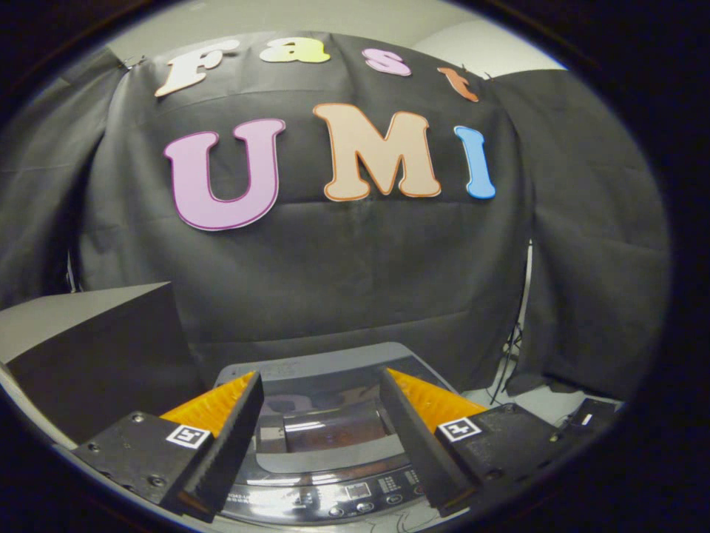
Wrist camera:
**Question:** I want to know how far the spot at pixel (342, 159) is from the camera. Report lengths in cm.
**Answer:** 52.6

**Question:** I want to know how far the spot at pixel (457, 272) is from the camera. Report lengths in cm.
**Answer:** 67.2

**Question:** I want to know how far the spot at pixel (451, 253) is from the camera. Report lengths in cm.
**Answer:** 66.0

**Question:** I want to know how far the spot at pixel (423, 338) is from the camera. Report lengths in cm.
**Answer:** 66.7

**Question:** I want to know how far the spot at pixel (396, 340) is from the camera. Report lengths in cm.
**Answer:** 64.2

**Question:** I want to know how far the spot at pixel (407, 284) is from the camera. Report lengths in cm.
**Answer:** 62.9

